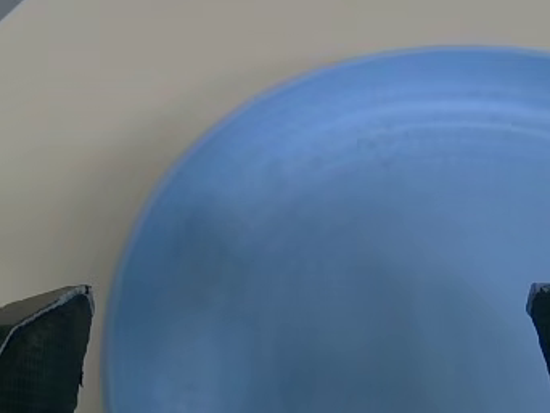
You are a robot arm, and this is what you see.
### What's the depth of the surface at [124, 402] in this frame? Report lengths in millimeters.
135 millimeters

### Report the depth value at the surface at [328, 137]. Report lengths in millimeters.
201 millimeters

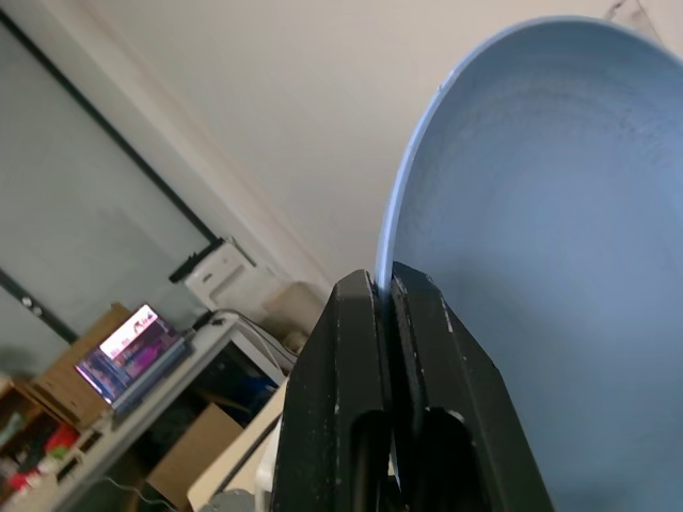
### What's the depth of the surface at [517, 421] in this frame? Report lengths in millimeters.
61 millimeters

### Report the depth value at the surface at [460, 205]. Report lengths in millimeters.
125 millimeters

